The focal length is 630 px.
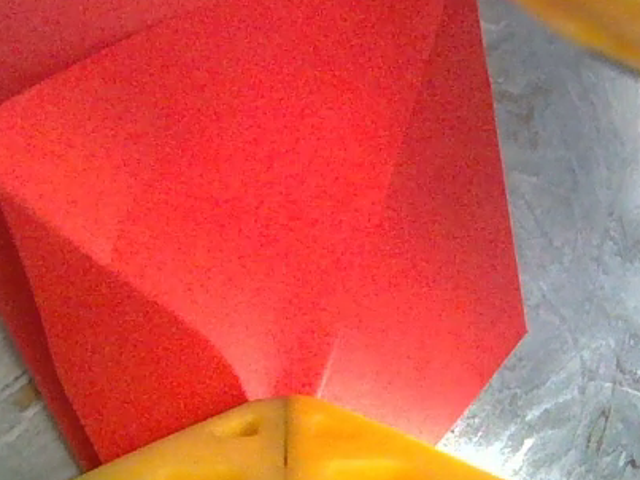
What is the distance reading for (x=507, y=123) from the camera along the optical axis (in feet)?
0.433

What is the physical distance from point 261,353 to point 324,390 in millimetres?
16

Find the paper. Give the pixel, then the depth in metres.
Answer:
(234, 169), 0.076 metres

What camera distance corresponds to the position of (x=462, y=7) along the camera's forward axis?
0.353 ft

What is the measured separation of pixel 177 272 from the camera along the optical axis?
0.072 meters

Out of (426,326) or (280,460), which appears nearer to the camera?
(280,460)

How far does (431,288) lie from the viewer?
0.111 meters

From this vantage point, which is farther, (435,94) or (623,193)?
(623,193)

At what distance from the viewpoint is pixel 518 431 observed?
0.160m

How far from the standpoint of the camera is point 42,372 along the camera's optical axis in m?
0.068

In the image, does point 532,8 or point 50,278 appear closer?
point 50,278

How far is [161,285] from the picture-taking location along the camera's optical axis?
0.071 m

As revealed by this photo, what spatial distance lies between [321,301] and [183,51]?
0.041 m

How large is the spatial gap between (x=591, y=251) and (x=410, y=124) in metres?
0.098

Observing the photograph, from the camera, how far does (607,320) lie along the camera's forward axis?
0.630 feet

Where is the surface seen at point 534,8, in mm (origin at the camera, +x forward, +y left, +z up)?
(85, -29, 32)

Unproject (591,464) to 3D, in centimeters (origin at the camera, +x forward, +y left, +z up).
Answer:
(20.2, -8.3, -6.9)
